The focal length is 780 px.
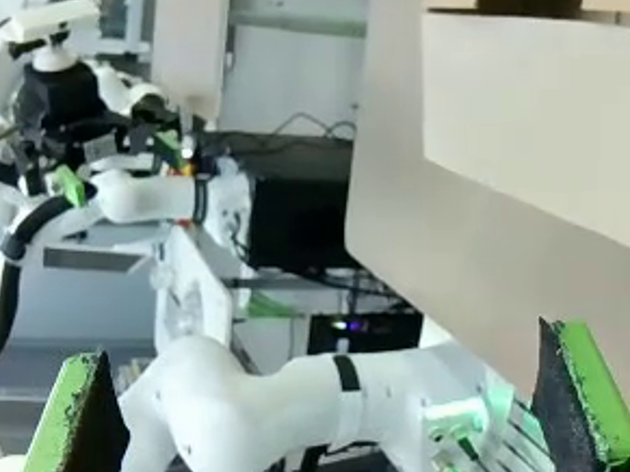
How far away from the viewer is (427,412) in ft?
3.032

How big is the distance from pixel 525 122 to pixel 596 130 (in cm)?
7.2

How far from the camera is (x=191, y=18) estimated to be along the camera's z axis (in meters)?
2.117

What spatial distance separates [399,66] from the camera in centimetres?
91.7

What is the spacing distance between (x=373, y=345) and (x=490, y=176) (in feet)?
5.751

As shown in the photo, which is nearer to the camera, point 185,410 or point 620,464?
point 620,464

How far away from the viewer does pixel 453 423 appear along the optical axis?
932 mm

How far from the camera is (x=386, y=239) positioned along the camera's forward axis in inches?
37.20

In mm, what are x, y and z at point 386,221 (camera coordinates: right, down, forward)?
(86, -16, 946)

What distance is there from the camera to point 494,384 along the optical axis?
0.919 metres

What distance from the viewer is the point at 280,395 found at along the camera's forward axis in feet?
2.882

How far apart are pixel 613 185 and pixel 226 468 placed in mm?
545

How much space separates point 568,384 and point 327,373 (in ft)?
2.622

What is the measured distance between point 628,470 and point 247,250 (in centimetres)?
191.1

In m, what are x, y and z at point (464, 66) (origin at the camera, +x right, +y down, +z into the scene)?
(0.111, -0.125, 0.568)

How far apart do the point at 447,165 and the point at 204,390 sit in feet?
1.278

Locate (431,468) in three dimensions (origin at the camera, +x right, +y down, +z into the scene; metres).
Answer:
(0.148, 0.295, 0.962)

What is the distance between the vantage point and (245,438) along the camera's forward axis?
2.686 ft

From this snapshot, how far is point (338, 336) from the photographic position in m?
2.284
